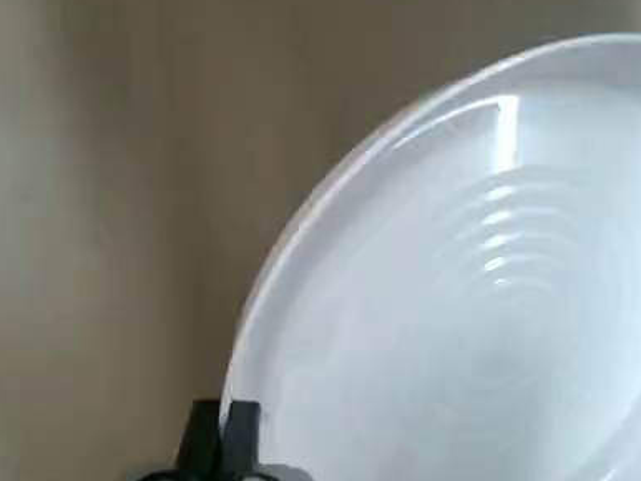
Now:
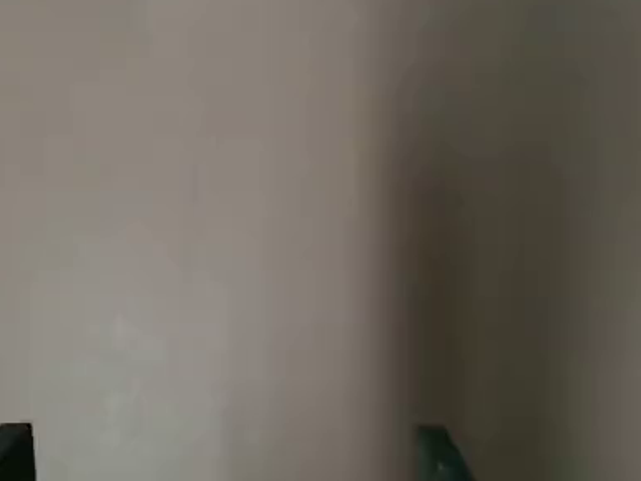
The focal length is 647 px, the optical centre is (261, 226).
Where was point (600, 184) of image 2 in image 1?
out of view
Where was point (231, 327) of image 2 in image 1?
out of view
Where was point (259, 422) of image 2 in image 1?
[37, 372]
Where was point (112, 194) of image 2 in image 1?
out of view
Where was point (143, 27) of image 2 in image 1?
out of view
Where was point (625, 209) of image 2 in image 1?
out of view
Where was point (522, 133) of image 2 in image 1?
out of view
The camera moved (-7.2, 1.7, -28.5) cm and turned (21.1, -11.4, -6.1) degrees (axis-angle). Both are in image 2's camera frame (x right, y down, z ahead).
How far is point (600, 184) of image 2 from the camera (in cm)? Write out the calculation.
Same point in image 1: out of view, so can't triangulate
Estimated depth ≈ 61.6 cm
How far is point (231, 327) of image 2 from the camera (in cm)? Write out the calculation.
Same point in image 1: out of view, so can't triangulate
Estimated depth ≈ 62.4 cm
